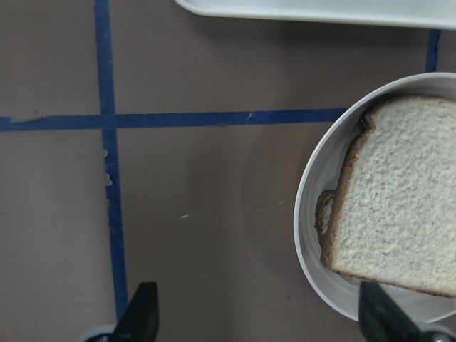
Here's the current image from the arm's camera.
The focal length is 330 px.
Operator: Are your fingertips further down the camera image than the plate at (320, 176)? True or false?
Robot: true
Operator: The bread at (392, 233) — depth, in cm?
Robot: 23.3
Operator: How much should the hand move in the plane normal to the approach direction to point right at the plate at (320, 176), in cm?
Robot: right 5.3; up 4.5
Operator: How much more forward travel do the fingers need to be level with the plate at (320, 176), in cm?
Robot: 8.8
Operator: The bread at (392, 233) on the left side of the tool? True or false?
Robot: false
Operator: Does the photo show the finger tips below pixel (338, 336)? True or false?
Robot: false
